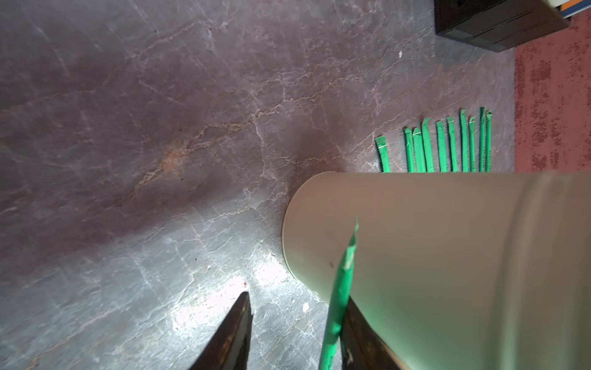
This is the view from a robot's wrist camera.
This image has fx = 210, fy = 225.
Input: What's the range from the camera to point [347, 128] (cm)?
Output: Point [347, 128] sits about 21.1 cm away.
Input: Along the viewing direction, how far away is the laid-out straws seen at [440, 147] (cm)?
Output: Looks like 31.0 cm.
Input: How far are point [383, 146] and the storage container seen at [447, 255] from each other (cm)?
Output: 17.8 cm
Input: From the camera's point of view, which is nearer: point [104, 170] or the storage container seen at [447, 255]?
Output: The storage container seen at [447, 255] is closer to the camera.
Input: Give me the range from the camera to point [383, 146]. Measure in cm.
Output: That's 23.6 cm.
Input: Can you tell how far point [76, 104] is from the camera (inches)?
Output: Roughly 4.3 in.
